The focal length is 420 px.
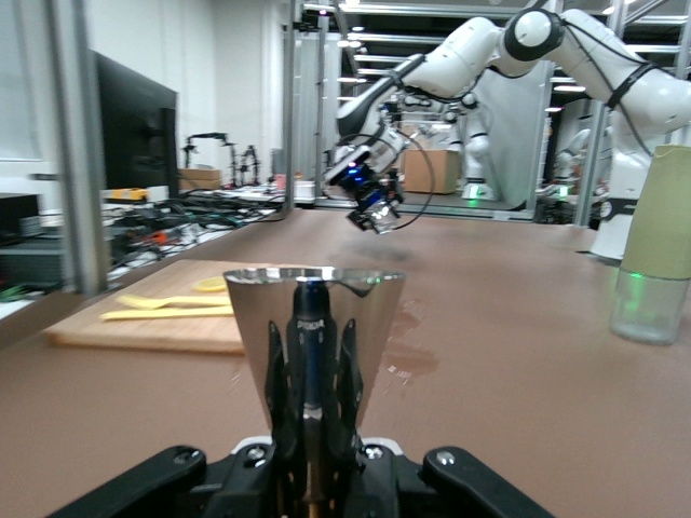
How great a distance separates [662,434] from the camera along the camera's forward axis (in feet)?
1.08

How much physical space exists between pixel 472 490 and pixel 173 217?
3.612ft

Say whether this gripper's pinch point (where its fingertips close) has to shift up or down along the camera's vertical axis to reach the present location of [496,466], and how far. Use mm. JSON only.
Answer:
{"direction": "down", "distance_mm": 76}

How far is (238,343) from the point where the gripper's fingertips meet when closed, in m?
0.28

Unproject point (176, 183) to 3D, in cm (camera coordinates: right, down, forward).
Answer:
(-51.4, -23.7, 124.2)

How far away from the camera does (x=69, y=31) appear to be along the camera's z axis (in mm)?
478

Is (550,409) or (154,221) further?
(154,221)

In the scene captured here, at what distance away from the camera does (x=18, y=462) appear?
266mm

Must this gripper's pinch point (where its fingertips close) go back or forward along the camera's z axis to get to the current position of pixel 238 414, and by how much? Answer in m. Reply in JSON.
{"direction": "forward", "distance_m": 0.161}

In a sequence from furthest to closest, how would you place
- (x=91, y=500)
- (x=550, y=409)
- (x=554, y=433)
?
1. (x=550, y=409)
2. (x=554, y=433)
3. (x=91, y=500)

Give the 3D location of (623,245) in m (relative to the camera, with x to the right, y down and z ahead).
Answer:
(0.629, -0.041, 0.952)

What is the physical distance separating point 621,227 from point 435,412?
84.9 cm

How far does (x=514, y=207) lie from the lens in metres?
2.20

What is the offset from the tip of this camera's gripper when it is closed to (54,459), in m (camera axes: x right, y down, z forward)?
(-0.181, 0.065, 0.105)

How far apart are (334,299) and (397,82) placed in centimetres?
85.3

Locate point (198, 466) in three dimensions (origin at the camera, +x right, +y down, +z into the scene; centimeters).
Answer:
(-4.1, 5.6, 11.4)

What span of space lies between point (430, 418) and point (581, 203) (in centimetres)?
154.3

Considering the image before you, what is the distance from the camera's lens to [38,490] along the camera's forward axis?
244 millimetres

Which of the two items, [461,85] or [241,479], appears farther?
[461,85]

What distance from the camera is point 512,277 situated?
2.597 feet

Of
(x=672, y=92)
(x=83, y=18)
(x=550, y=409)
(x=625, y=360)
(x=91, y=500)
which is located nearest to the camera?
(x=91, y=500)

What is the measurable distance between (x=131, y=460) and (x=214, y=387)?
0.10 m

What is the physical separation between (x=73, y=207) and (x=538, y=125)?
7.356 ft

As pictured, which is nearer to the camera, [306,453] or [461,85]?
[306,453]

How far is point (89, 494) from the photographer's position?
0.10 metres

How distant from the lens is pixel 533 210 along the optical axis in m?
2.24

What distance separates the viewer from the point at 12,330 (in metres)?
0.45
